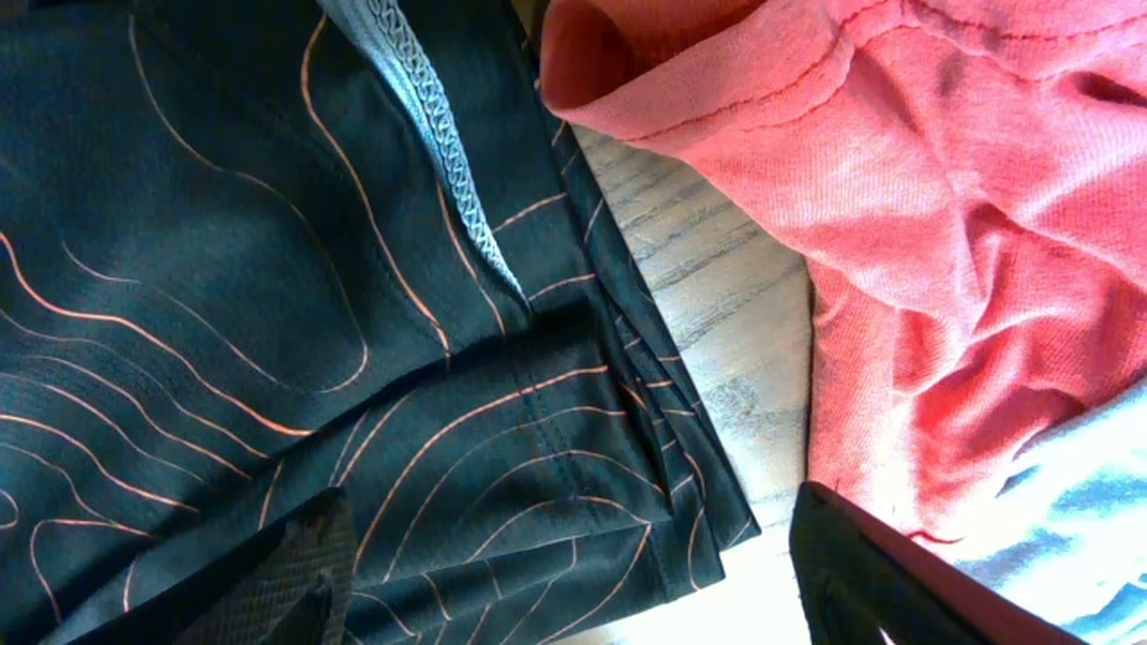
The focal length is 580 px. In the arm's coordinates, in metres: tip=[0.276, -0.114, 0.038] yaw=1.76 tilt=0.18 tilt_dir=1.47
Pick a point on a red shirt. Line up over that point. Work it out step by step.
Red shirt: at (932, 233)
Spot straight below the gripper: (533, 376)
Offset right in the picture ≈ 0.076 m
Offset up in the picture ≈ 0.038 m
Picture right, in the arm's axes = (cos(yaw), sin(yaw)) = (cos(1.76), sin(1.76)) = (-0.188, 0.982)
Picture up, in the arm's axes = (-sin(yaw), cos(yaw)) = (-0.982, -0.188)
Move = offset right · picture right + offset up · picture up = 0.076 · (-0.188, 0.982) + 0.038 · (-0.982, -0.188) = (-0.052, 0.067) m
Goal = tip + move = (0.276, -0.114) + (-0.052, 0.067) = (0.224, -0.047) m
Length of the move = √((-0.052)² + 0.067²) = 0.085 m
Lined up before the move (within 0.02 m)? 0.085 ≥ 0.02, so no
